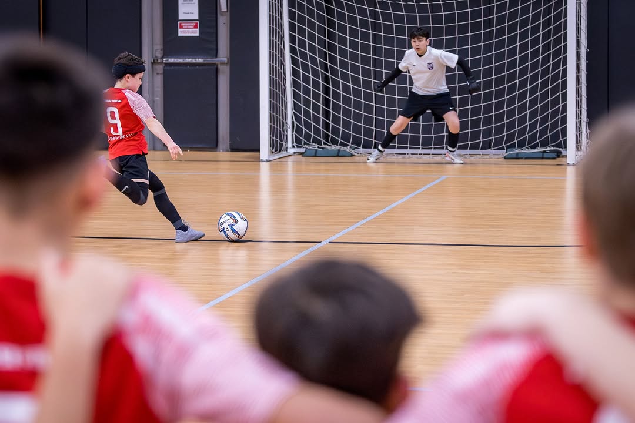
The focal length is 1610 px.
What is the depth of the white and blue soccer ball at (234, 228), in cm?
903.6
